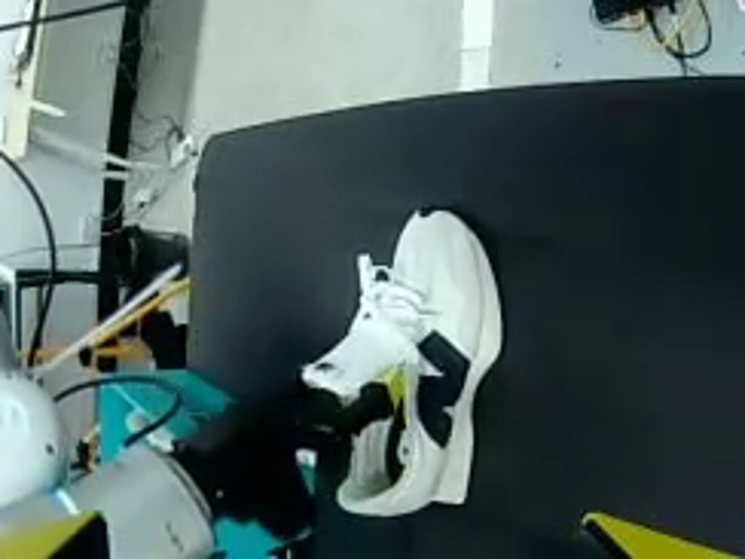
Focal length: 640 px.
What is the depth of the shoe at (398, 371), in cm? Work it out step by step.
Physical size ≈ 28.3 cm
Edge pixels: (365, 515), (436, 212)
Apparent size = √((436 - 365)² + (515 - 212)²) = 311 px
Depth = focal length · physical size / apparent size = 640 · 28.3 / 311 = 58.2 cm
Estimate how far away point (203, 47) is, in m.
2.790
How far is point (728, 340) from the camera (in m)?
0.406
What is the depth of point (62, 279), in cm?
311.1
